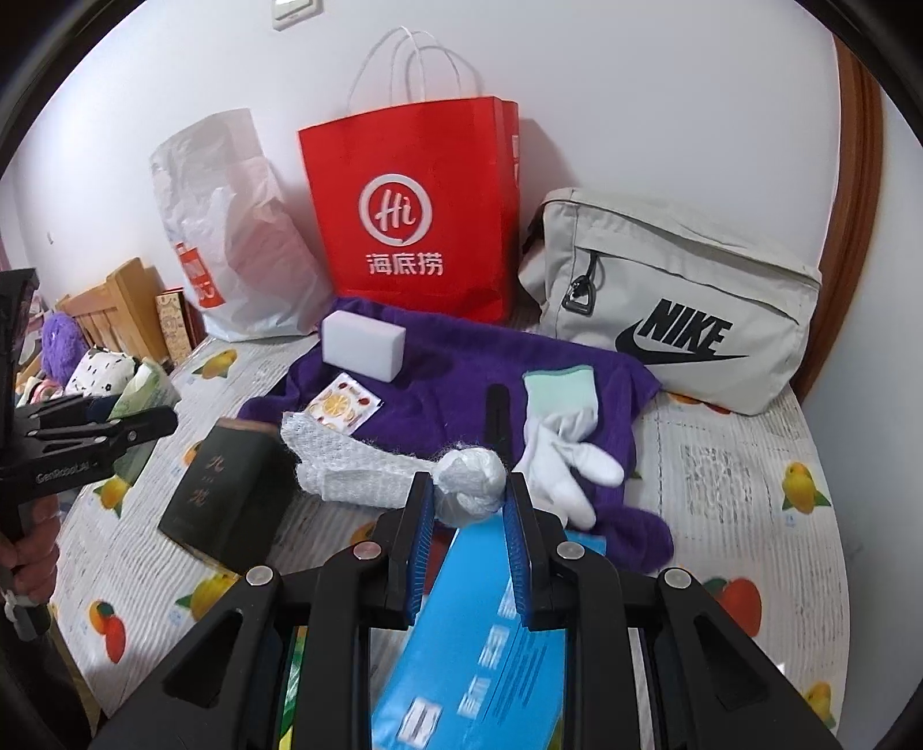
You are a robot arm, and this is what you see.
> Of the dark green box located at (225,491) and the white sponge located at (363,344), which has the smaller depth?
Between the white sponge located at (363,344) and the dark green box located at (225,491), the nearer to the camera turns out to be the dark green box.
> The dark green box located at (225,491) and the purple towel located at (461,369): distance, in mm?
The distance separating the dark green box located at (225,491) and the purple towel located at (461,369) is roughly 259 mm.
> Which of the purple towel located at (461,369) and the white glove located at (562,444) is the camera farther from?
Looking at the purple towel located at (461,369) and the white glove located at (562,444), the one further back is the purple towel.
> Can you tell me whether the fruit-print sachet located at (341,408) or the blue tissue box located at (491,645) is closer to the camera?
Of the fruit-print sachet located at (341,408) and the blue tissue box located at (491,645), nearest the camera position is the blue tissue box.
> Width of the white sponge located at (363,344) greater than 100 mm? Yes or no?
no
